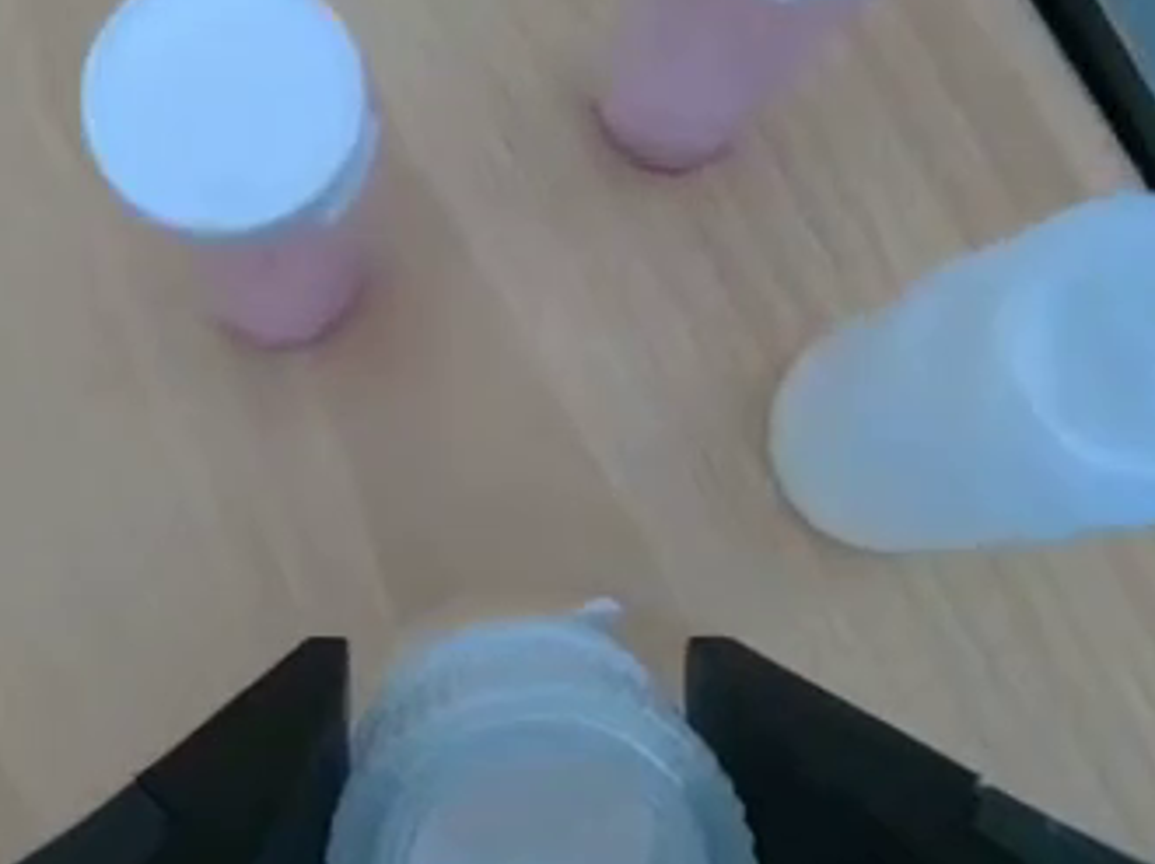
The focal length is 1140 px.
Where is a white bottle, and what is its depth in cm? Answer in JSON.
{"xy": [1065, 400], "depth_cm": 10.6}
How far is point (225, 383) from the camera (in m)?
0.164
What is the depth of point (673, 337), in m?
0.165
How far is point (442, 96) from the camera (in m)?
0.168
